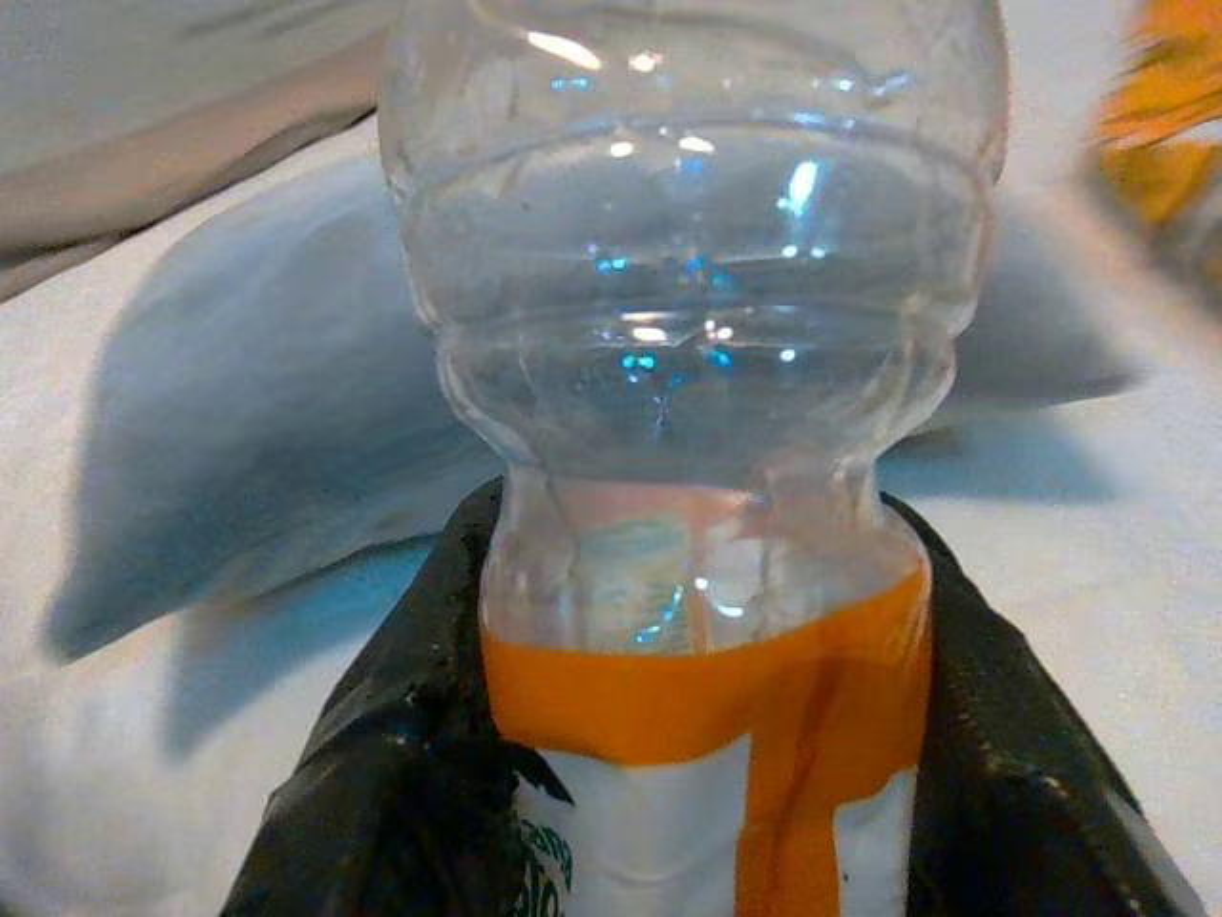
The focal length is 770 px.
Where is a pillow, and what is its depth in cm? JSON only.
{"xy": [273, 434], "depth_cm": 26.0}
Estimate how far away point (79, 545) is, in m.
0.260
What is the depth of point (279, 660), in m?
0.320
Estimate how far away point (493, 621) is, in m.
0.067
